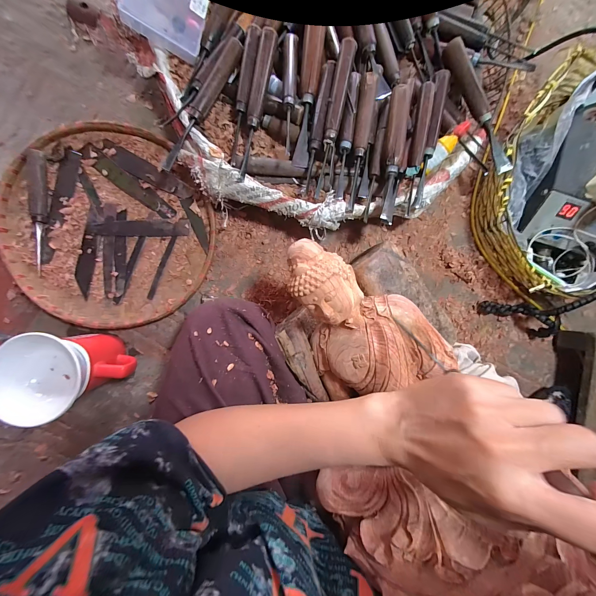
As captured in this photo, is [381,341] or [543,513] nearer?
[543,513]

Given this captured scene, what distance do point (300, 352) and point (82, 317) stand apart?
33.6cm

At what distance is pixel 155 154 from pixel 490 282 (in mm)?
578

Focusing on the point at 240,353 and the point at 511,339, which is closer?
the point at 240,353

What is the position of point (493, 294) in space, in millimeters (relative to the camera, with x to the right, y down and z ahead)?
(331, -6, 442)

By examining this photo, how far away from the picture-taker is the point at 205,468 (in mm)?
219

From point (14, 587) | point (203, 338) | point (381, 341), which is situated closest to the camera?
point (14, 587)

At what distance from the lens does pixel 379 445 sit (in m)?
0.19

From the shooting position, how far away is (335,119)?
0.33 metres

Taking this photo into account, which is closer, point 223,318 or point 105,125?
point 223,318

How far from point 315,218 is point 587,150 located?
37.7cm

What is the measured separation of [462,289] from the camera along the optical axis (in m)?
0.44

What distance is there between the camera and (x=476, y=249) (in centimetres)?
43.7

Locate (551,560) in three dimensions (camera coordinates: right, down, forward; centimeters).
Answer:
(17.4, 18.1, 18.0)

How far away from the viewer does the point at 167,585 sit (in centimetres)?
14.2

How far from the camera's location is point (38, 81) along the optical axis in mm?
382

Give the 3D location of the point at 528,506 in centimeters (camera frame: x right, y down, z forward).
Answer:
(11.0, 10.0, 12.5)

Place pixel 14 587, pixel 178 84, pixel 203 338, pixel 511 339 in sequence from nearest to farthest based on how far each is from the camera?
1. pixel 14 587
2. pixel 203 338
3. pixel 178 84
4. pixel 511 339

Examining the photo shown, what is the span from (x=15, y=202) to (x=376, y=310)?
1.733 ft

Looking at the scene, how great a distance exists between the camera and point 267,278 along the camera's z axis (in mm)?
417

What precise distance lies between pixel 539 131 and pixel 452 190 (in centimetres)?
13.4

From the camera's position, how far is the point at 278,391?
0.989ft

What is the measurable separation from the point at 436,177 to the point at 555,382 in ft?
1.37
